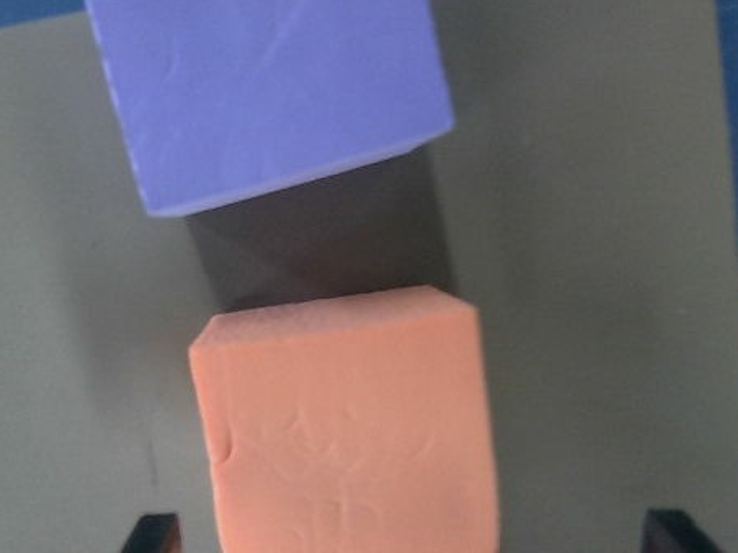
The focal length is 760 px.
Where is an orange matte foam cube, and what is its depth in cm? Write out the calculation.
Location: (345, 405)
Edge pixels: (213, 475), (489, 432)
Span in the image = √((489 - 213)² + (475 - 432)²) = 279 px
Physical span ≈ 5.7 cm
Distance from the camera = focal length × physical span / span in the image = 760 × 5.7 / 279 = 15.5 cm
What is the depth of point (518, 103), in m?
0.206
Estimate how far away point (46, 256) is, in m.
0.201
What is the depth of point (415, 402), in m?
0.155
